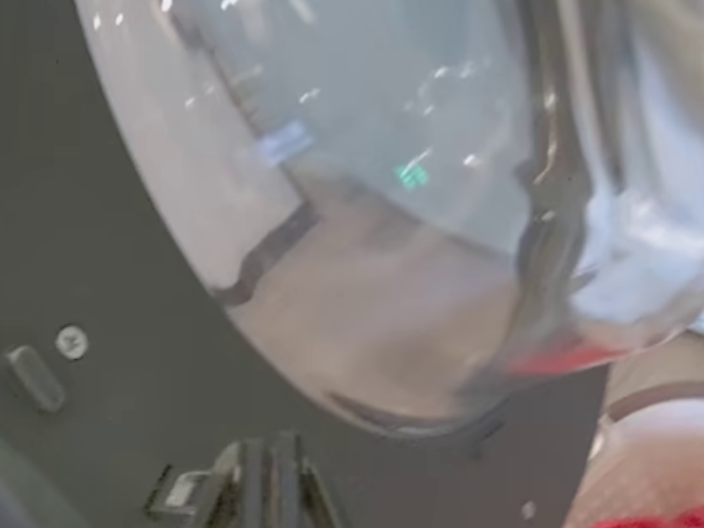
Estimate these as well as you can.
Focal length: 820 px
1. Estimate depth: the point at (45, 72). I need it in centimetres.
18.9 centimetres.
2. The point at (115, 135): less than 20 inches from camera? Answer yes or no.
Yes.
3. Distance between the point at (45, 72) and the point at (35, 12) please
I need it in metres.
0.013 metres.
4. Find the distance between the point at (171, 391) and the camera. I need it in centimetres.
20.1 centimetres.
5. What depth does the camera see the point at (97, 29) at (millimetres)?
197 millimetres.
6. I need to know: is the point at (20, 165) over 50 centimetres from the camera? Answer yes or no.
No.
